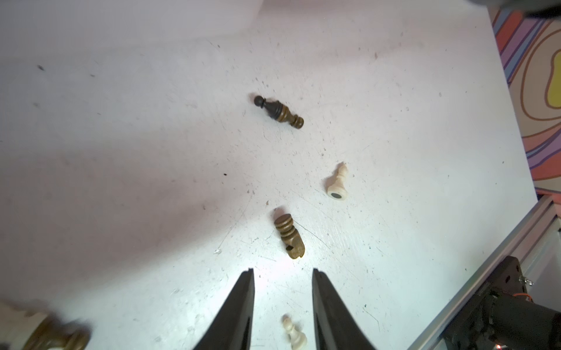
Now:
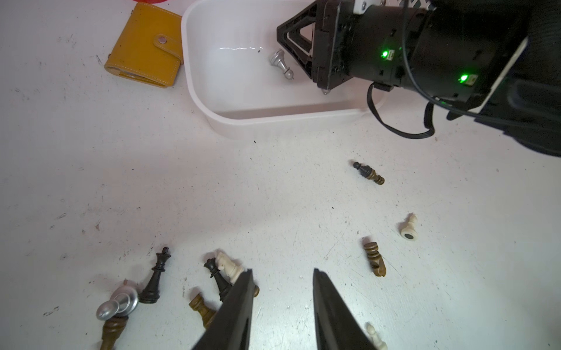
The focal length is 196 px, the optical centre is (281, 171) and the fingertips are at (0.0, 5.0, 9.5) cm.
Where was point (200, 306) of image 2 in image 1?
out of view
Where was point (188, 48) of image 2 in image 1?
out of view
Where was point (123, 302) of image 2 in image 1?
out of view
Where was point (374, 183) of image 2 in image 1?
[290, 127]
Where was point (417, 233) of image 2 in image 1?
[345, 190]
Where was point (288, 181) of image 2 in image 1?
[135, 140]
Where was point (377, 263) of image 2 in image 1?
[290, 243]
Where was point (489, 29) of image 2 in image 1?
out of view
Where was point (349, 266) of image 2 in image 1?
[255, 253]
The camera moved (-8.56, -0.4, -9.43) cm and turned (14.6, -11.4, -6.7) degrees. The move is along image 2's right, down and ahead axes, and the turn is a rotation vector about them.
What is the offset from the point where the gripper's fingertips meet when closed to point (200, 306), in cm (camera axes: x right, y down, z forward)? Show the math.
In image 1: out of view, so can't triangulate
Depth by eye ≈ 19.7 cm
Right of the camera ≈ -8.1 cm
Down from the camera ≈ 12.7 cm
From the fingertips = (right, down, depth) − fingertips = (-8.1, 12.7, 19.7) − (0.0, 5.0, 9.5) = (-8.1, 7.7, 10.2) cm
If I closed now, would that point be between the fingertips? no
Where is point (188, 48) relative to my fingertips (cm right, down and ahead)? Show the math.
In image 1: out of view, so can't triangulate
Depth by eye ≈ 21.3 cm
Right of the camera ≈ -10.1 cm
Down from the camera ≈ -12.6 cm
From the fingertips = (right, down, depth) − fingertips = (-10.1, -12.6, 21.3) − (0.0, 5.0, 9.5) = (-10.1, -17.6, 11.8) cm
If I closed now, would that point be between the fingertips? no
